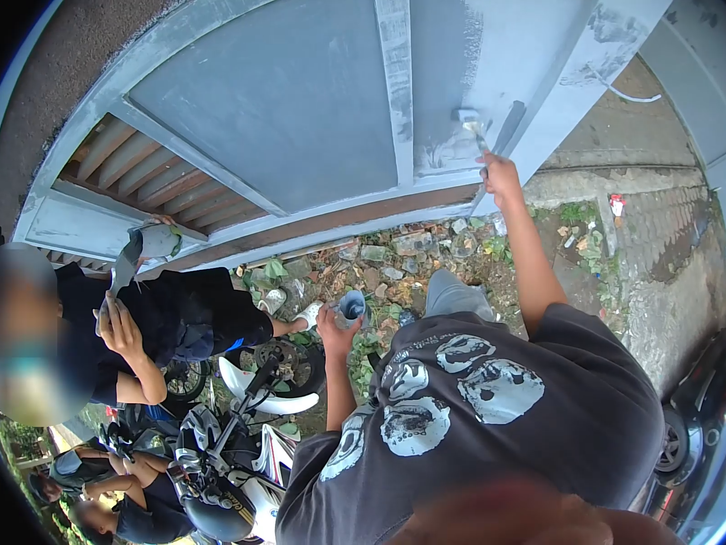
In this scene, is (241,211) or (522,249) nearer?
(522,249)

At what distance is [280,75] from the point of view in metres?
0.381

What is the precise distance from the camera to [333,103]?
49.3 centimetres

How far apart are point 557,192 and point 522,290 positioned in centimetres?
136.3

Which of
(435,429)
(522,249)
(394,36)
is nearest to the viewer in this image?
(435,429)

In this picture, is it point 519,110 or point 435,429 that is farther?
point 519,110

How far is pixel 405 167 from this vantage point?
81.4 cm

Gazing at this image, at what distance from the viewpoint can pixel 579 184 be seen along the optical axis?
1314 millimetres

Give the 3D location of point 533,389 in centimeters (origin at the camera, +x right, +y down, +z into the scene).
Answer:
(16.2, 11.4, 21.5)

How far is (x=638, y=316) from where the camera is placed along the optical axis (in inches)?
48.70

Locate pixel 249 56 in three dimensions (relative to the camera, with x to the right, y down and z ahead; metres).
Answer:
(-0.195, -0.347, 0.323)

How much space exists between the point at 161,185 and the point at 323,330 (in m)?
0.644

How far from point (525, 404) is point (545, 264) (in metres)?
0.292

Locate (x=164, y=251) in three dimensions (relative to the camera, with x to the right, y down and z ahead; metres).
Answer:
(-0.459, -0.046, 0.520)

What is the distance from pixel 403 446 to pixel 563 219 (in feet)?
5.737

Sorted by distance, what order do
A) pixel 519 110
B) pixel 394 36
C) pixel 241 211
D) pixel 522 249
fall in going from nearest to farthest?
pixel 394 36, pixel 522 249, pixel 519 110, pixel 241 211

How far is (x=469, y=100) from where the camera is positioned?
52.7cm

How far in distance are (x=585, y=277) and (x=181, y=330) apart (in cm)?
208.6

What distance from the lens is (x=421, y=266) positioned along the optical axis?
146.3 cm

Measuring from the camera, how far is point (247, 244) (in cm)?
138.5

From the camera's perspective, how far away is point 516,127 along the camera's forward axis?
622 millimetres

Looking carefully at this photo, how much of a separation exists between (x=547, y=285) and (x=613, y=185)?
1.783 metres
